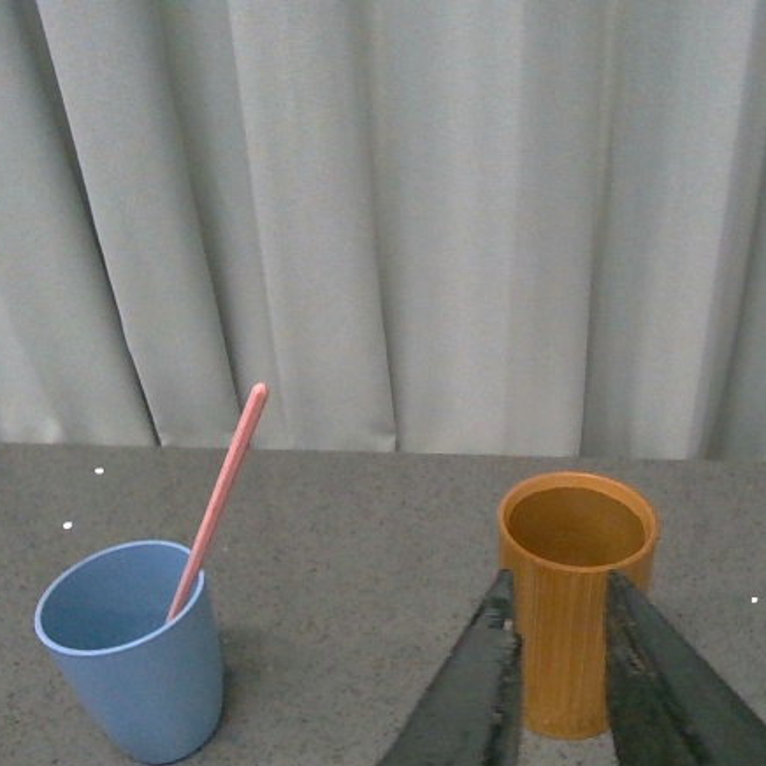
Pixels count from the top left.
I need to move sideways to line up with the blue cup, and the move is 171 mm to the left.
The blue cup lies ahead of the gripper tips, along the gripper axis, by 153 mm.
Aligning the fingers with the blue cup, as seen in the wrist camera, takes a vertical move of 199 mm down.
